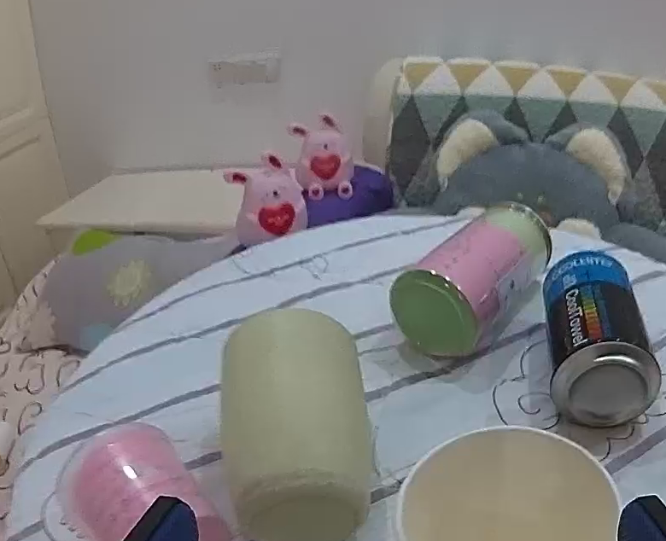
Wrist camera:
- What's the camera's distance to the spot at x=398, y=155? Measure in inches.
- 43.7 in
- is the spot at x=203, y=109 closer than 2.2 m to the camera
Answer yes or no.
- Yes
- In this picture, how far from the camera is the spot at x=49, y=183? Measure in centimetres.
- 184.1 cm
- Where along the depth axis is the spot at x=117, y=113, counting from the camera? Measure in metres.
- 1.650 m
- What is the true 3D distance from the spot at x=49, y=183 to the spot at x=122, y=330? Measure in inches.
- 68.9 in
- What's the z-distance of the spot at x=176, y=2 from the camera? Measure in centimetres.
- 136.7 cm
